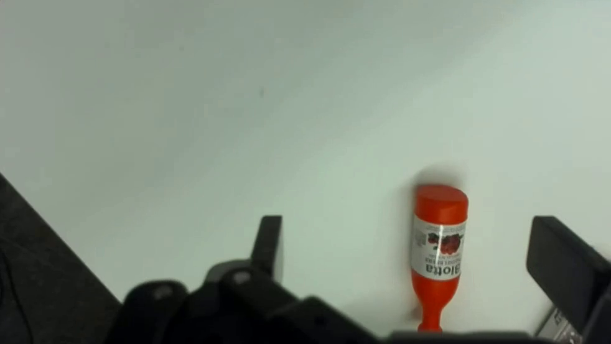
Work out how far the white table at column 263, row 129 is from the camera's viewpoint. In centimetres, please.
The white table at column 263, row 129 sits about 31.4cm away.

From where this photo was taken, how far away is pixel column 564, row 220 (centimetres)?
Maybe 30.8cm.

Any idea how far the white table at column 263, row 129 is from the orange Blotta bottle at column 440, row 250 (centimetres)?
Somewhere around 14.4cm.

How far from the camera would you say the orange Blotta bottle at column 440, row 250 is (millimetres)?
About 300mm.

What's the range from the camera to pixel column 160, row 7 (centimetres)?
I'd say 29.5cm.

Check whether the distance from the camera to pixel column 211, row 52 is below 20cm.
no

